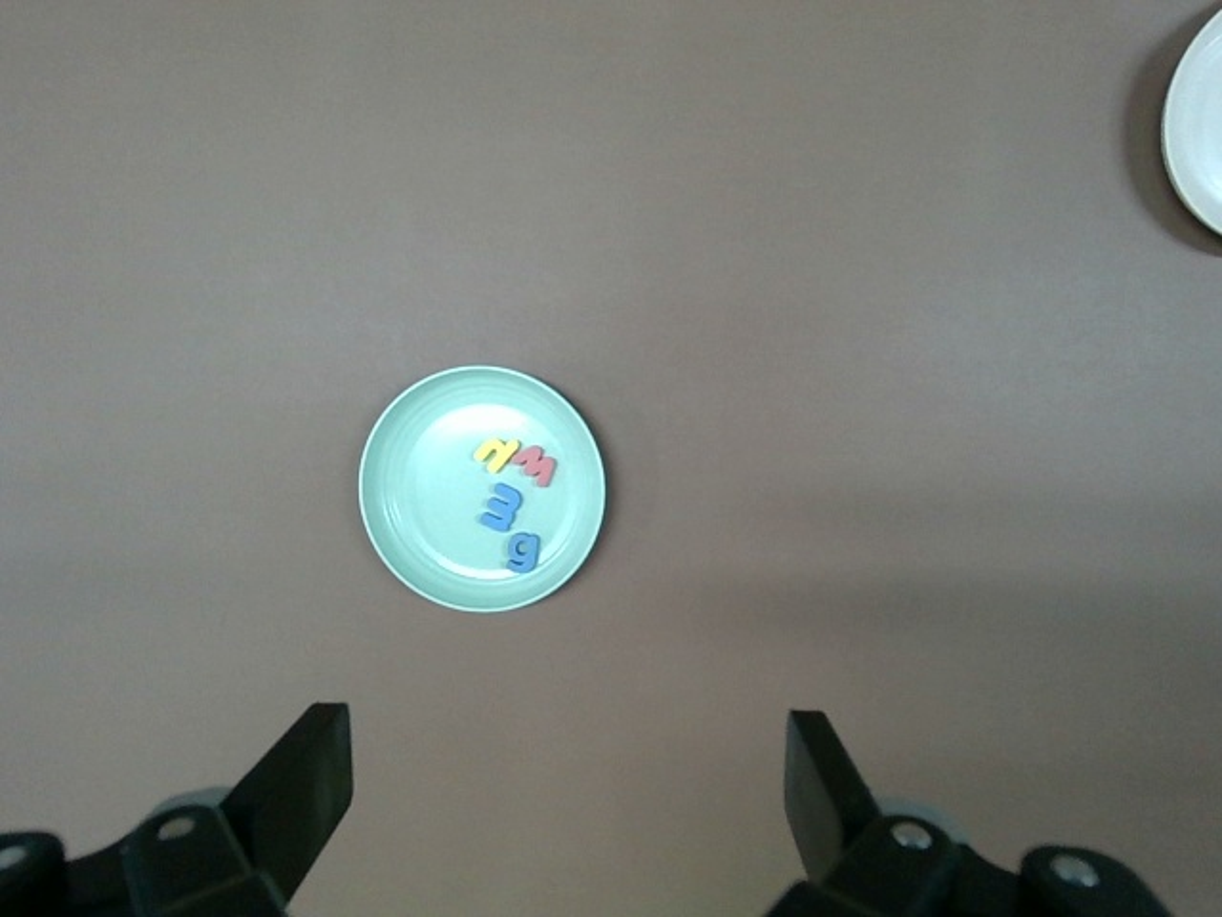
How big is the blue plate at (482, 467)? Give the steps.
Physical size ≈ 19.7 cm
Edge pixels: (482, 367), (482, 612)
Size in the image = 612 − 367 = 245 px
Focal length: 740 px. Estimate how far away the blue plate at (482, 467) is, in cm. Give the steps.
Distance from the camera = focal length × physical size ÷ size in the image = 740 × 19.7 ÷ 245 = 59.5 cm
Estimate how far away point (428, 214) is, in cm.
59.8
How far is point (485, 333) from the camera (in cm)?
60.5
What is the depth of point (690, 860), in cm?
64.1
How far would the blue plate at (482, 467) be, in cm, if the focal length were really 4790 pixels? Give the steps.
Distance from the camera = focal length × physical size ÷ size in the image = 4790 × 19.7 ÷ 245 = 385.2 cm
